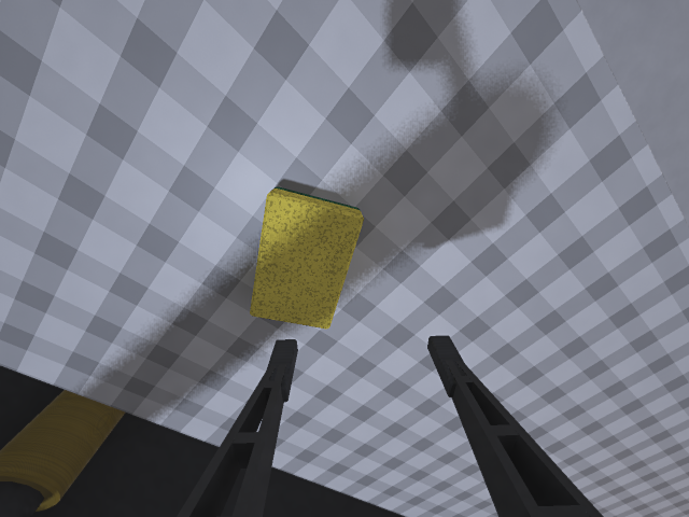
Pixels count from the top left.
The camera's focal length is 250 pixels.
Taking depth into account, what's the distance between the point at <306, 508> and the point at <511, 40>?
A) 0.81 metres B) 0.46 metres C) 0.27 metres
A
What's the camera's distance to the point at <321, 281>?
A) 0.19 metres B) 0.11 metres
A
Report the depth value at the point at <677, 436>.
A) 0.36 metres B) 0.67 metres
A
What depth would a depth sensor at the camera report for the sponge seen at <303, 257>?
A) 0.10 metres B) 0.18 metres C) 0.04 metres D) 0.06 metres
B
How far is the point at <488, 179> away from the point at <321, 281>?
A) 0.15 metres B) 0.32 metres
A
